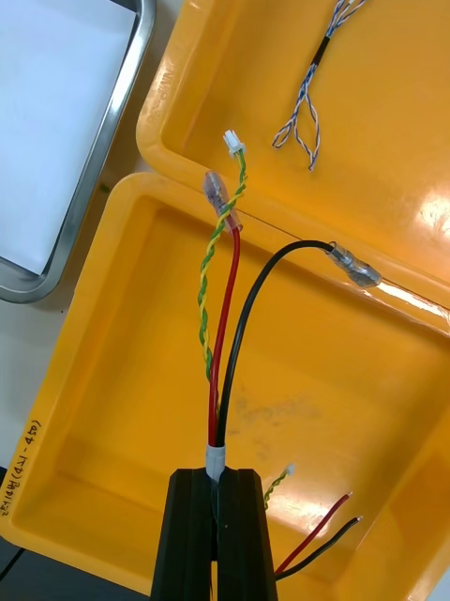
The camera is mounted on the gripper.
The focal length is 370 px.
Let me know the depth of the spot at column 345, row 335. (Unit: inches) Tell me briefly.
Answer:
12.4 inches or so.
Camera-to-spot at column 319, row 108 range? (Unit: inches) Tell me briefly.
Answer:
10.9 inches.
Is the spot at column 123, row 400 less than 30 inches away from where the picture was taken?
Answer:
Yes.
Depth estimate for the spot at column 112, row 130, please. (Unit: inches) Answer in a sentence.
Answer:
That's 10.4 inches.
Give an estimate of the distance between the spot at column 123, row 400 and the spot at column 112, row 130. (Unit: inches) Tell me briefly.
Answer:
Best guess: 8.8 inches.
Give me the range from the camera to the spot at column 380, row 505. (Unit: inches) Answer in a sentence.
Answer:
I'd say 13.7 inches.
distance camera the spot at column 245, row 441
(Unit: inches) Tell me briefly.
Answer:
Roughly 13.3 inches from the viewpoint.
